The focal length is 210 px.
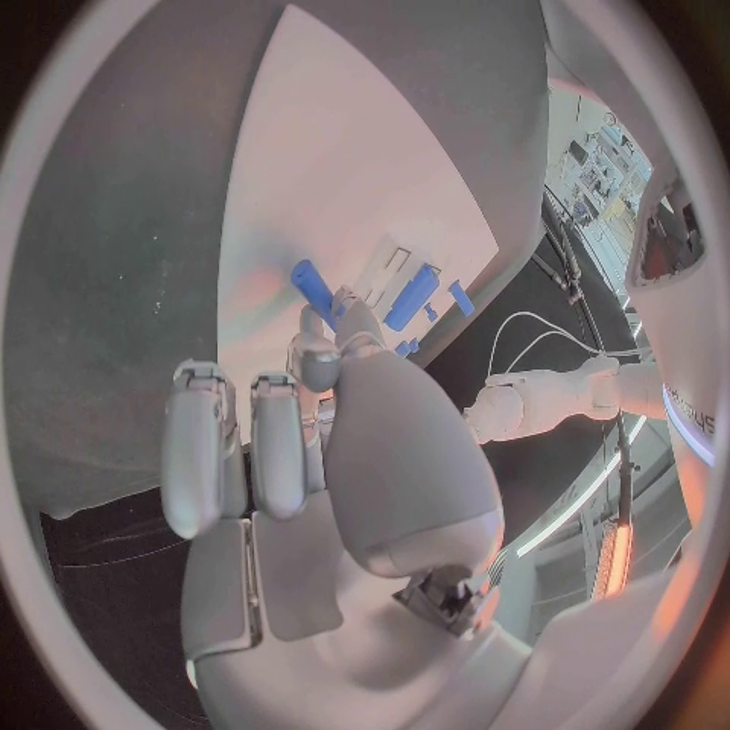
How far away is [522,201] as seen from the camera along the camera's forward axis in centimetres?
20.8

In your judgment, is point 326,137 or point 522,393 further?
point 522,393

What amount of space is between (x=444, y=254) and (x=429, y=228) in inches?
2.29

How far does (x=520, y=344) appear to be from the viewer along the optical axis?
2.055ft

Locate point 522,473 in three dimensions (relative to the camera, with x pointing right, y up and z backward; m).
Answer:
(0.788, -0.423, -0.739)

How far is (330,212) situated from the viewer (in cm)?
10.5

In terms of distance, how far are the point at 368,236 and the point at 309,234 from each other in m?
0.046

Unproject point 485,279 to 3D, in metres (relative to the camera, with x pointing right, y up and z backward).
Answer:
(0.273, 0.145, -0.373)

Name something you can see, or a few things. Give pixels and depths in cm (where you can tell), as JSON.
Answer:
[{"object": "long blue block", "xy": [411, 297], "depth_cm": 18.5}, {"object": "small blue peg", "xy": [312, 286]}]

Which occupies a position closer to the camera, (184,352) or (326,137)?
(326,137)

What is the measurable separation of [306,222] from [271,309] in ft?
0.185

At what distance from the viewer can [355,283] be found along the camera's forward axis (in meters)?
0.166

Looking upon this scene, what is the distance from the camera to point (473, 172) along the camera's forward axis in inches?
5.19

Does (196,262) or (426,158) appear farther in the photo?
(426,158)

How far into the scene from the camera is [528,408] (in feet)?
1.038

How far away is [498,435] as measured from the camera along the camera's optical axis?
13.21 inches

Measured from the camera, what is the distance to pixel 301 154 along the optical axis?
0.072 meters

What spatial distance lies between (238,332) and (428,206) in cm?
16.4
